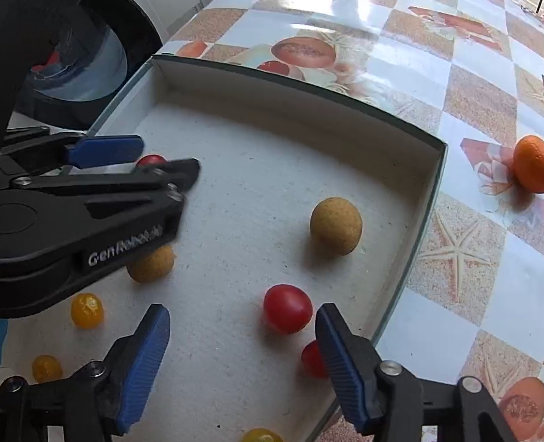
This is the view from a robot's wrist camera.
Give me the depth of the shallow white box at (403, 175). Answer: Approximately 16.3 centimeters
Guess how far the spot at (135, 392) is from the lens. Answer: Approximately 6.6 centimeters
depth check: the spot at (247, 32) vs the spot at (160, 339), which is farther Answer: The spot at (247, 32)
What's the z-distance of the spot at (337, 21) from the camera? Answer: Approximately 22.4 centimeters
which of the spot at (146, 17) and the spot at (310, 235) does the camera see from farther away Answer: The spot at (146, 17)
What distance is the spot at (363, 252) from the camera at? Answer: Approximately 15.3 centimeters
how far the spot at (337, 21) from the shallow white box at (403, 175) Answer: Approximately 16.8 centimeters
